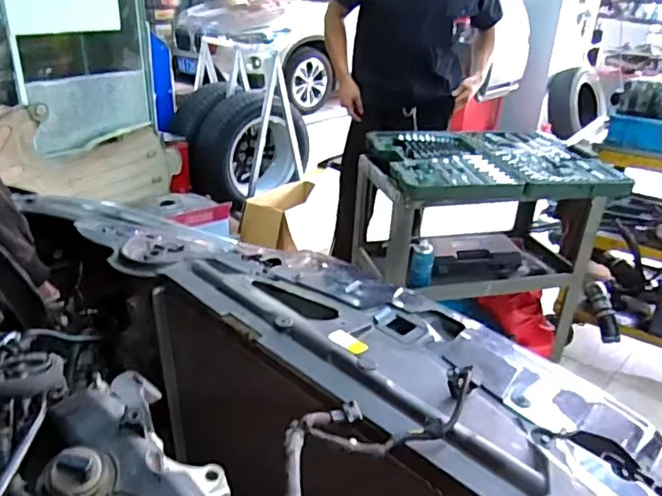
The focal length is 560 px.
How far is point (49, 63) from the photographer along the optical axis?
226.1 cm

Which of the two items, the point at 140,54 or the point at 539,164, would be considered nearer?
the point at 539,164

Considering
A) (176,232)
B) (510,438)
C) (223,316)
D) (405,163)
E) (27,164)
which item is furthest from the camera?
(27,164)

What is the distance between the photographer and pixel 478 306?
2033 mm

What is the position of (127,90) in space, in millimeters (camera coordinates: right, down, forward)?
(-860, -666, 2336)

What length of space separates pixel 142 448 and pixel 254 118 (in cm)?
245.2

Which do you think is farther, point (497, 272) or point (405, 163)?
point (497, 272)

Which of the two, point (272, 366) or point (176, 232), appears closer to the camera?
point (272, 366)

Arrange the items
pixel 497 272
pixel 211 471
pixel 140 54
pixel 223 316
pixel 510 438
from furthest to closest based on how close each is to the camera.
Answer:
pixel 140 54, pixel 497 272, pixel 223 316, pixel 510 438, pixel 211 471

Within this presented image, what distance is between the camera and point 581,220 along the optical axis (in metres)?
1.85

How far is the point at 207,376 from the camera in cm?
82.8

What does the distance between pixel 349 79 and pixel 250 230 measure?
93.3cm

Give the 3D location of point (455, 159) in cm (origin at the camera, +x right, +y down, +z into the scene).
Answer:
(36.6, -26.1, 168.4)

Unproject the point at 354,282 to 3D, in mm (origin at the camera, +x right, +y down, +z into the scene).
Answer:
(37, 56, 908)

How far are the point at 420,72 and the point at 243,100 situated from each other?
109.5 centimetres

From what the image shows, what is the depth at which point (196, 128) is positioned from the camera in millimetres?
2776

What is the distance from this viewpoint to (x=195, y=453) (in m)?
0.96

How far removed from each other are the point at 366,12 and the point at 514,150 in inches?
25.43

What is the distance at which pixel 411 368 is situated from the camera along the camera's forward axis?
72.4 centimetres

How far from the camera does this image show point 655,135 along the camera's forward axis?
68.53 inches

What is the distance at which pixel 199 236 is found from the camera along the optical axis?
1.08 m

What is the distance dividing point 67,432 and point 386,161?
1354mm

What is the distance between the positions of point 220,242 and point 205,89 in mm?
1829
